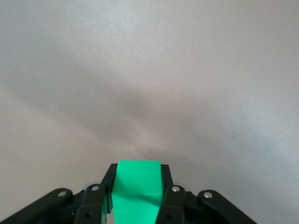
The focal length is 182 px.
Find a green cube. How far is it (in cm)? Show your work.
Pixel: (137, 191)
Opposite edges: (111, 192), (162, 192)
Apparent size = 162 − 111 = 51 px
Physical size ≈ 3.3 cm
Distance = focal length × physical size / apparent size = 182 × 3.3 / 51 = 11.8 cm
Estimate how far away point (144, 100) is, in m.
0.209
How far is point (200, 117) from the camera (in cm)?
20.5
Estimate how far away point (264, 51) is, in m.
0.184
